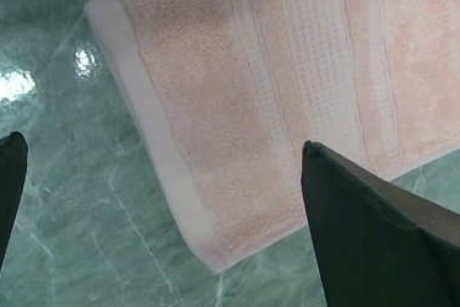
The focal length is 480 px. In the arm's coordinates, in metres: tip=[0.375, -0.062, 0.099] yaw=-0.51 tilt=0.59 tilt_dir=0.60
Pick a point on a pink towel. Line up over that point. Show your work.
Pink towel: pixel (383, 25)
Where the gripper would land: (121, 75)
Gap right in the picture ≈ 0.143 m
Gap up in the picture ≈ 0.015 m
Picture right, in the arm's axes = (cos(yaw), sin(yaw)) = (cos(-0.51), sin(-0.51)) = (0.873, -0.488)
Picture up, in the arm's axes = (-sin(yaw), cos(yaw)) = (0.488, 0.873)
Move = gap right * picture right + gap up * picture up = 0.143 * (0.873, -0.488) + 0.015 * (0.488, 0.873) = (0.132, -0.057) m
New position = tip + move = (0.375, -0.062) + (0.132, -0.057) = (0.507, -0.119) m
Distance to move = sqrt(0.132^2 + (-0.057)^2) = 0.144 m
Already lined up (within 0.02 m)? 0.144 >= 0.02, so no
